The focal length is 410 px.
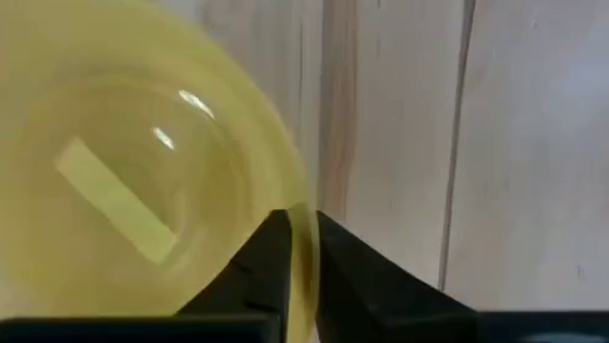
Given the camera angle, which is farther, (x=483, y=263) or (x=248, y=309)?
(x=483, y=263)

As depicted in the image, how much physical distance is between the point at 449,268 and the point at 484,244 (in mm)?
14

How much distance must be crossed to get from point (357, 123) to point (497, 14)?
0.06m

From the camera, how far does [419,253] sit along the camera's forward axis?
0.14 meters

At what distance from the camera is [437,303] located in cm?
6.5

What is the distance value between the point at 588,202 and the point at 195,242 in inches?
5.26

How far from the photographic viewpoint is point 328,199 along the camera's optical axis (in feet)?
0.45

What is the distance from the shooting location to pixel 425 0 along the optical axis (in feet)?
0.42

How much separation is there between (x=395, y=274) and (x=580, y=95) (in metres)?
0.11

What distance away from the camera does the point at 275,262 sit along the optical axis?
7.6 cm

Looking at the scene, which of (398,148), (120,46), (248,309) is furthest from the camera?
(398,148)

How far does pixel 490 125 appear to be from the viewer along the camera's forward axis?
0.14 metres

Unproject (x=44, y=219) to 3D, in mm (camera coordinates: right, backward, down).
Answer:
(-81, -120, 15)

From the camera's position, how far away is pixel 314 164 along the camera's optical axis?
133mm

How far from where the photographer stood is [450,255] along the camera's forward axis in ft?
0.48

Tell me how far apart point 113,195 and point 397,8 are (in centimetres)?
10.4

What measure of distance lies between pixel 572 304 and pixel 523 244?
0.102ft

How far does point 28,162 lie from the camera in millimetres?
117

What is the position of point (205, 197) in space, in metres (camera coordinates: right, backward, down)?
(-0.031, -0.125, 0.008)

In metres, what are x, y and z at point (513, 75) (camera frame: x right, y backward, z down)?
(0.066, -0.137, -0.031)

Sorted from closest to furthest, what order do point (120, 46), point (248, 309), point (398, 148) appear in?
point (248, 309)
point (120, 46)
point (398, 148)

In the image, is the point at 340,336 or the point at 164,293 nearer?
the point at 340,336

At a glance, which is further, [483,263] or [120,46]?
[483,263]
